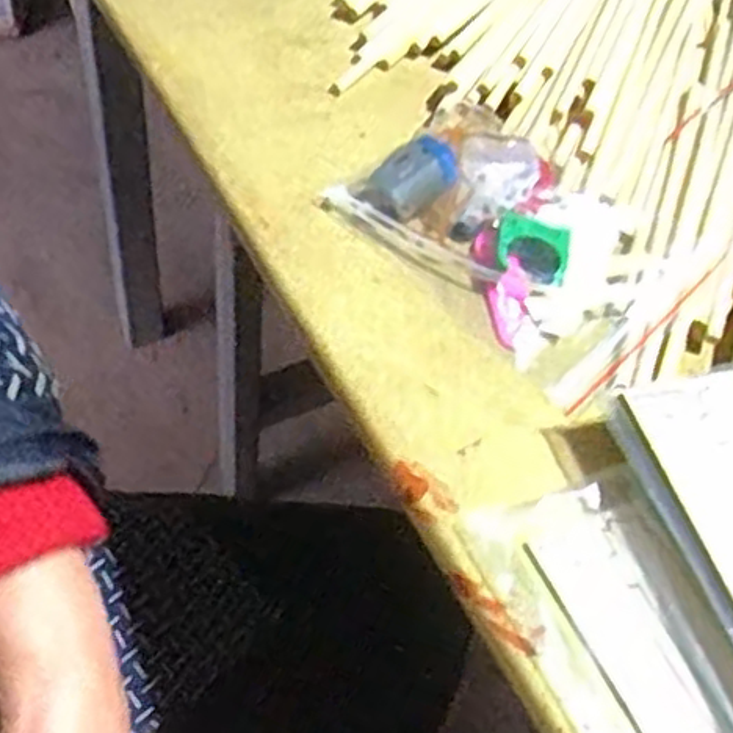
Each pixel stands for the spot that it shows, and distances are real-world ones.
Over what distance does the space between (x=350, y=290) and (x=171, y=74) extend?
0.426 feet

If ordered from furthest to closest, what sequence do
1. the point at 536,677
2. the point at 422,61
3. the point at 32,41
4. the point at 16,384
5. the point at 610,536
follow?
the point at 32,41, the point at 422,61, the point at 16,384, the point at 610,536, the point at 536,677

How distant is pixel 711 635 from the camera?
235mm

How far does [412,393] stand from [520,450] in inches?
1.45

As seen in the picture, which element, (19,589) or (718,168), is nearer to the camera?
(19,589)

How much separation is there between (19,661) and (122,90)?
715 mm

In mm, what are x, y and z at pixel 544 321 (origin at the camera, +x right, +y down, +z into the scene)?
(58, -14, 306)

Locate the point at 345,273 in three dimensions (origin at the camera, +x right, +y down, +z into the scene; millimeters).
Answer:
(-7, -31, 310)

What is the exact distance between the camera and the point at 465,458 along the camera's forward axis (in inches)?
10.72

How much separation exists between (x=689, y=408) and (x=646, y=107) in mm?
157

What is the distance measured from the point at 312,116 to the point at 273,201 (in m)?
0.051

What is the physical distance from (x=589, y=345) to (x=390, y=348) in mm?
64

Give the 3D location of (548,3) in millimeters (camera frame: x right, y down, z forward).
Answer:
(78, -156, 412)

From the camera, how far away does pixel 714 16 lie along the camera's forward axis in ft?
1.336

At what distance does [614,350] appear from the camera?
30.0 cm

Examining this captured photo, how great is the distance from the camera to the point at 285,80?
0.373 m

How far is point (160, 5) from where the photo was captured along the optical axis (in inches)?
15.42

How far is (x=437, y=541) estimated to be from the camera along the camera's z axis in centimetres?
25.8

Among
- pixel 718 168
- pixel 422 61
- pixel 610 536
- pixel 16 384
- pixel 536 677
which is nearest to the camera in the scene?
pixel 536 677

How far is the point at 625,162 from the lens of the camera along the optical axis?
0.353 meters

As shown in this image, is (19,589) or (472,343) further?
(472,343)

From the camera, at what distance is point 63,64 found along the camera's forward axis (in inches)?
56.69

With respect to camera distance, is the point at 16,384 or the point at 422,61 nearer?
the point at 16,384
